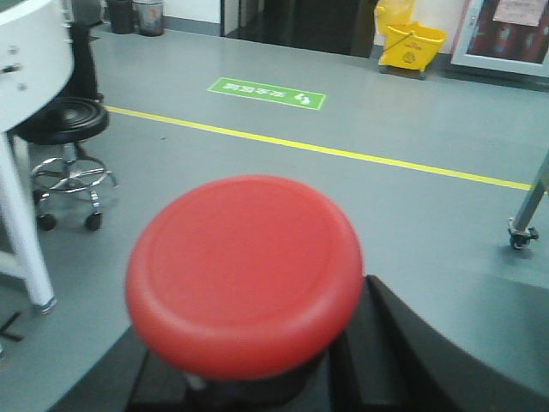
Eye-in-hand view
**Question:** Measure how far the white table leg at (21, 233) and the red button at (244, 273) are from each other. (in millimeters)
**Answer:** I get 1325mm.

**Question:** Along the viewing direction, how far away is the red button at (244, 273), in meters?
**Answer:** 0.07m or so.

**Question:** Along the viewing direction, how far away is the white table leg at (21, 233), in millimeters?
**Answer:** Estimated at 1198mm.

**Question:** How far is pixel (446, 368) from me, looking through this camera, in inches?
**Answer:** 3in or so.

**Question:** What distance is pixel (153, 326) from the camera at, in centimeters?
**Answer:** 7cm from the camera.

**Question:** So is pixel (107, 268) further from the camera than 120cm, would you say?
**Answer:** Yes

